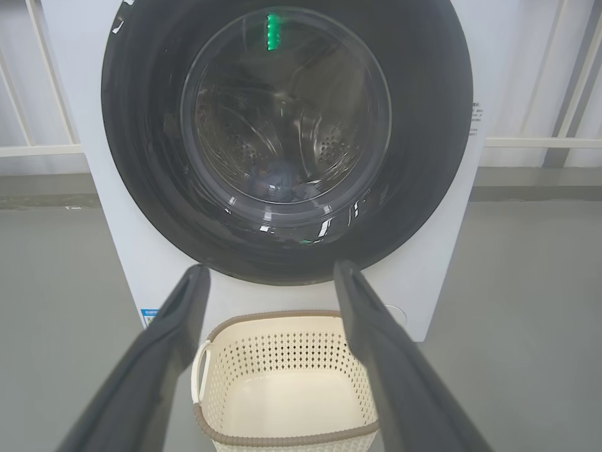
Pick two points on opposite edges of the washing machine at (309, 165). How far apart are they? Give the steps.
Real span ≈ 54.9 cm
Edges: (89, 165), (476, 165)
Span in pixels = 476 − 89 = 387 px
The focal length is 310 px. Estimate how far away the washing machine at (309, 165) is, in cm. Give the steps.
Depth = focal length × real span / span in pixels = 310 × 54.9 / 387 = 44.0 cm
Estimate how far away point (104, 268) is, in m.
0.851
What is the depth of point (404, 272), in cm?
52.7
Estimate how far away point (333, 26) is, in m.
0.366
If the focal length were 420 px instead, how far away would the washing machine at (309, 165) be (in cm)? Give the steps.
Depth = focal length × real span / span in pixels = 420 × 54.9 / 387 = 59.6 cm
